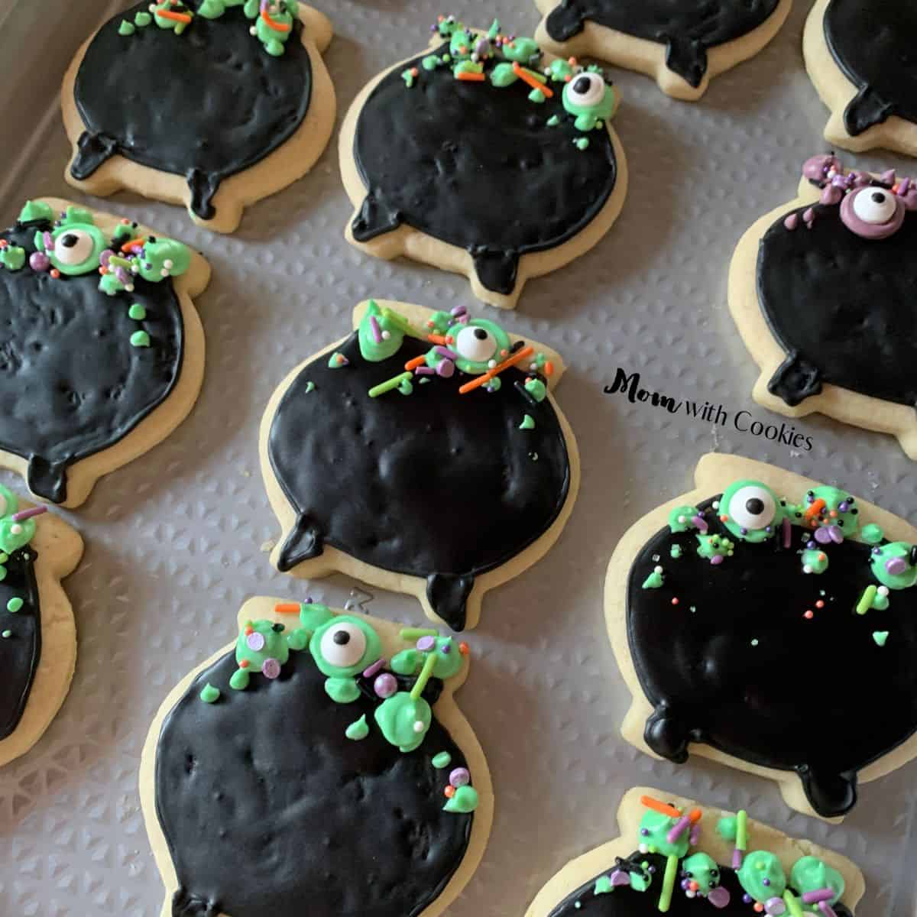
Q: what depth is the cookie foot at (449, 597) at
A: approximately 33cm
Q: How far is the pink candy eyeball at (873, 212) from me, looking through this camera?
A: approximately 35cm
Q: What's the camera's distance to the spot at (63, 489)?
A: approximately 33cm
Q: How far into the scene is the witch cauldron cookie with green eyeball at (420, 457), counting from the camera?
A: approximately 33cm
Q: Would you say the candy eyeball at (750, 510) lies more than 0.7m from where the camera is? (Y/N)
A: N
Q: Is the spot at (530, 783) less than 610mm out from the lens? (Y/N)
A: Y
